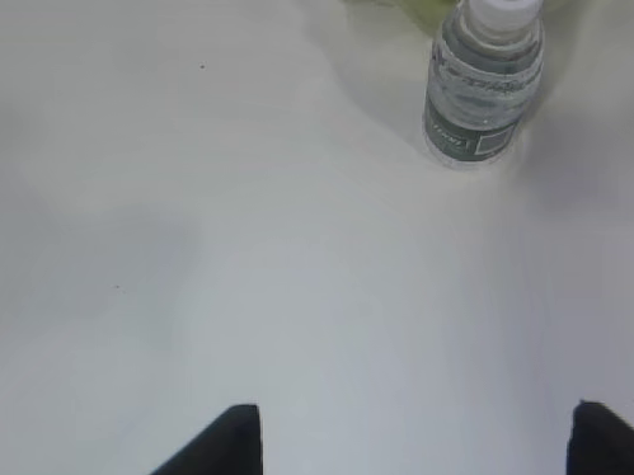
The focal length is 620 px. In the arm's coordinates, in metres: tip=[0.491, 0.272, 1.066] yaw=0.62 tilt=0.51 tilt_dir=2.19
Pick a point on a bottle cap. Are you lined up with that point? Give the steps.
Bottle cap: pixel (516, 18)
Going straight down, the gripper lands at: (407, 398)
Gap right in the picture ~ 0.044 m
Gap up in the picture ~ 0.164 m
Picture right, in the arm's axes = (cos(yaw), sin(yaw)) = (cos(0.62), sin(0.62)) = (0.814, 0.581)
Picture up, in the arm's axes = (-sin(yaw), cos(yaw)) = (-0.581, 0.814)
Move = gap right * picture right + gap up * picture up = 0.044 * (0.814, 0.581) + 0.164 * (-0.581, 0.814) = (-0.059, 0.159) m
Goal = tip + move = (0.491, 0.272) + (-0.059, 0.159) = (0.432, 0.431) m
Length of the move = sqrt((-0.059)**2 + 0.159**2) = 0.170 m
Lined up (within 0.02 m)? 0.170 >= 0.02, so no
